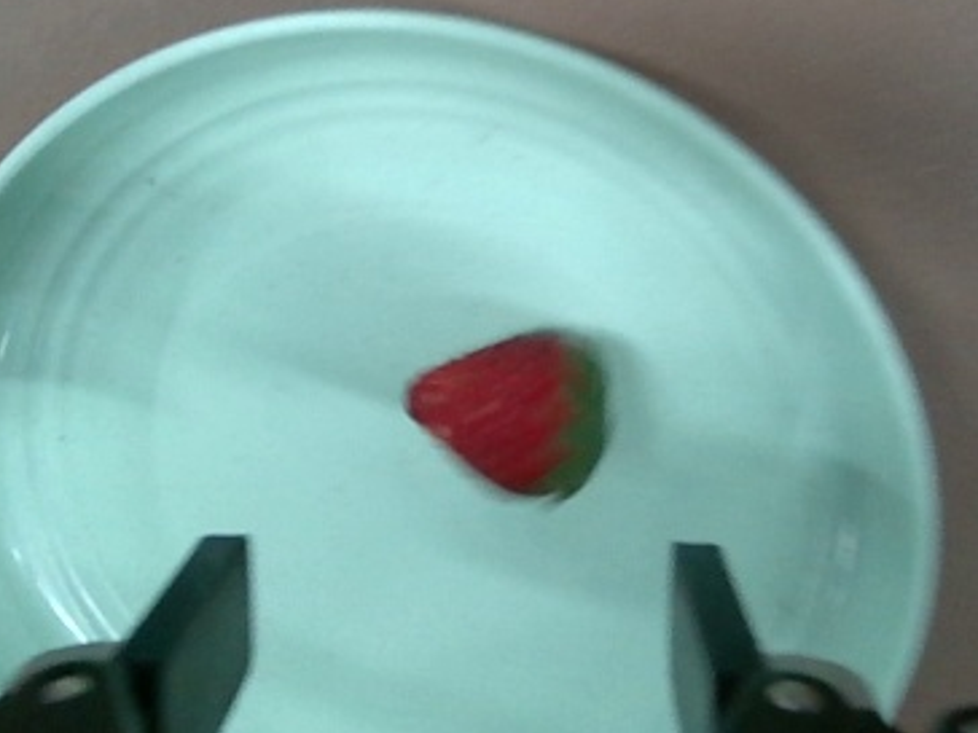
Moving the strawberry at (519, 406) horizontally to reach the plate at (197, 288): right or left?
left
With the strawberry at (519, 406) as the fixed target, is the plate at (197, 288) moved down or up in the image?
down
